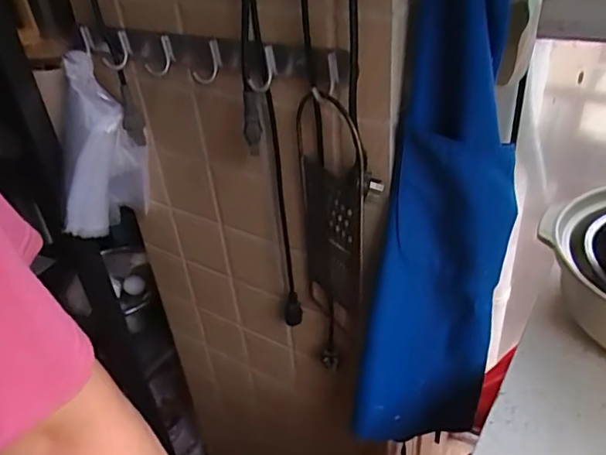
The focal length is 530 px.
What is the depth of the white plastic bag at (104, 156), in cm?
73.8
